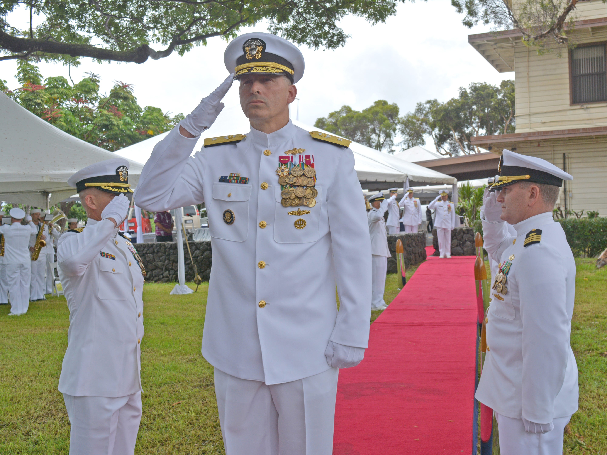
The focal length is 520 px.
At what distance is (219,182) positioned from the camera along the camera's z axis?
6.91ft

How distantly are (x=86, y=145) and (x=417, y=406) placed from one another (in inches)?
269

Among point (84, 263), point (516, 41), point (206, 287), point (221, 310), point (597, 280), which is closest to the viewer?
point (221, 310)

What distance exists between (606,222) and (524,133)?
12.6 feet

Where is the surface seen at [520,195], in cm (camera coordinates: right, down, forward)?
(99, -15, 238)

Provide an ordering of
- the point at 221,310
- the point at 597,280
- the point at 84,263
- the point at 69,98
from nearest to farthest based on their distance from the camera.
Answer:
the point at 221,310, the point at 84,263, the point at 597,280, the point at 69,98

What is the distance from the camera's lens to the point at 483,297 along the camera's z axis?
230 inches

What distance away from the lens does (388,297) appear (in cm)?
1012

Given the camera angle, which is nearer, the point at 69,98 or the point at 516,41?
the point at 516,41

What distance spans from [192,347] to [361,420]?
3.60m

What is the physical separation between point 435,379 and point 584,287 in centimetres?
667

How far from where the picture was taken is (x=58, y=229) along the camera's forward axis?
12969mm

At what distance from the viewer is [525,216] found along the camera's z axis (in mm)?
2359

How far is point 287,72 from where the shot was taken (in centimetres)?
212

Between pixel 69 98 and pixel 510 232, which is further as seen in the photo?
pixel 69 98

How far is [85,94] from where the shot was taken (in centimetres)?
2600

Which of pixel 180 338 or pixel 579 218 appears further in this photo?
pixel 579 218

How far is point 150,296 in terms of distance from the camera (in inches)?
441

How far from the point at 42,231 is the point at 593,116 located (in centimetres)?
1554

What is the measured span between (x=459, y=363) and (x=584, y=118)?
45.3 ft

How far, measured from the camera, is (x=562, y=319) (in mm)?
2066

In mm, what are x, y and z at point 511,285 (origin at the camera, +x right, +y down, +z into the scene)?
(902, 254, 2264)

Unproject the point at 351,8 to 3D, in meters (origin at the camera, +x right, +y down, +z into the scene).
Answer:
(0.76, -3.47, 8.24)
